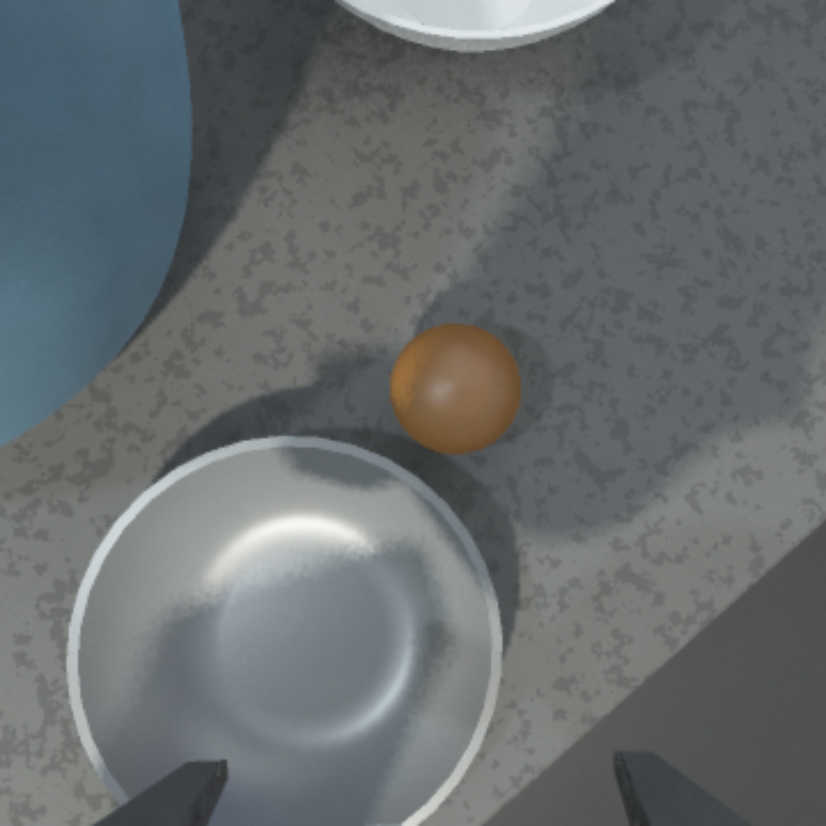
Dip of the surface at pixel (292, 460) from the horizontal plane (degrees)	54°
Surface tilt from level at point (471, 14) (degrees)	0°
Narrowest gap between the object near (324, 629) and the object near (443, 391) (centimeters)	0.9 centimeters
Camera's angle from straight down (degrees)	4°
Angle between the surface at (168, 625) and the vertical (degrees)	59°
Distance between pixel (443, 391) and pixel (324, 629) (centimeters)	8.9 centimeters
